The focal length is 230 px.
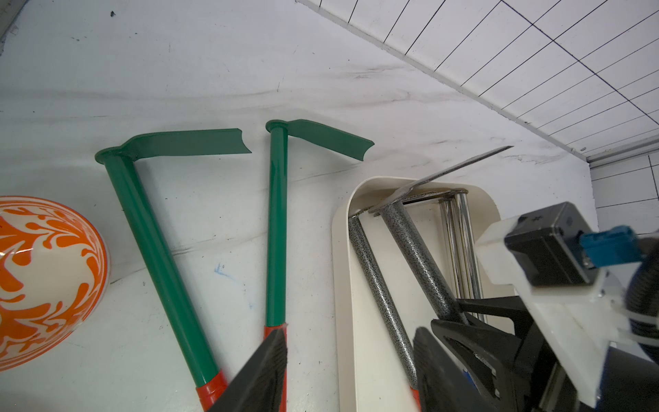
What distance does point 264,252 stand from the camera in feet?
0.925

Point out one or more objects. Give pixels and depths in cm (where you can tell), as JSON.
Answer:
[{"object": "grey speckled small hoe", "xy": [420, 256], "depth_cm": 20.6}, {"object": "cream-white storage box", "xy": [343, 285]}]

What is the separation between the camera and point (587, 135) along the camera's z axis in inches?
23.51

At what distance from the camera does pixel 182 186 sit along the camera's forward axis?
0.262 metres

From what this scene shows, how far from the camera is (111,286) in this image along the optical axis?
8.79 inches

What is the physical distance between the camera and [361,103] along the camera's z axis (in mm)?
385

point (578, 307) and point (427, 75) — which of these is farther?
point (427, 75)

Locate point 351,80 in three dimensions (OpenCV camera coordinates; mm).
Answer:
(19, -198, 386)

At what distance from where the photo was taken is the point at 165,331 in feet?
0.762

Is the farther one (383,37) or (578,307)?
(383,37)

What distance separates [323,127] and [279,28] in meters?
0.188

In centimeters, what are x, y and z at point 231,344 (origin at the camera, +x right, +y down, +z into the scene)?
(-11.8, 14.0, 25.1)

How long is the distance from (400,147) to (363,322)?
0.879 feet

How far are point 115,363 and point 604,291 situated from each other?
364 mm

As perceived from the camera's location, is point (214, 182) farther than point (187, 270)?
Yes

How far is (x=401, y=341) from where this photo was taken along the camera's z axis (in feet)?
1.000

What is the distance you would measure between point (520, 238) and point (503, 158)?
480 millimetres
